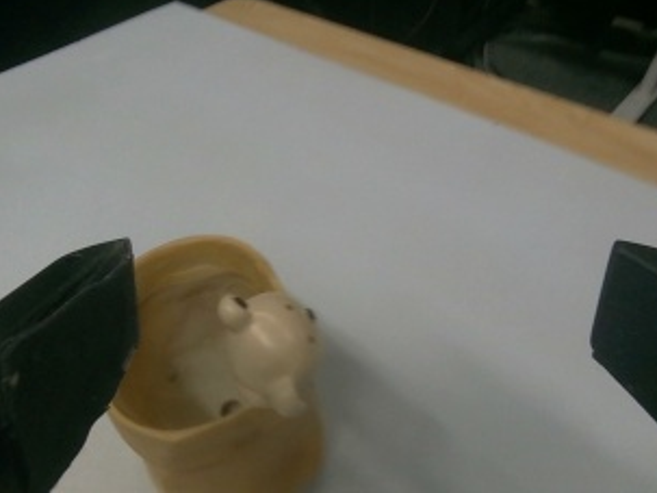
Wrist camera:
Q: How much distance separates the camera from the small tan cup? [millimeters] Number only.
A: 136
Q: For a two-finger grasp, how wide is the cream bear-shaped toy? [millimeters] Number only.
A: 23
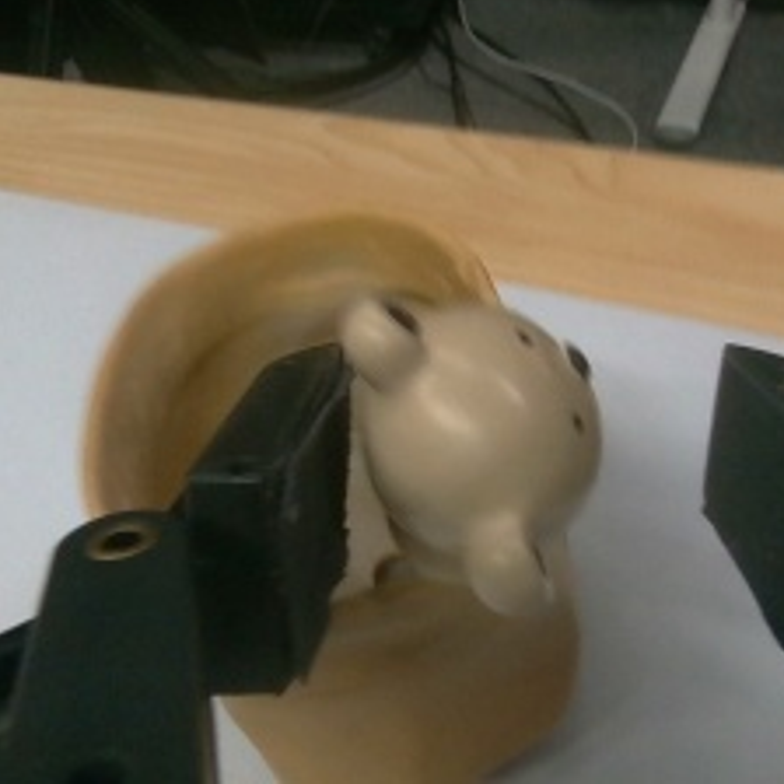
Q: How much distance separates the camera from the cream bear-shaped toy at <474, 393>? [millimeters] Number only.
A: 70
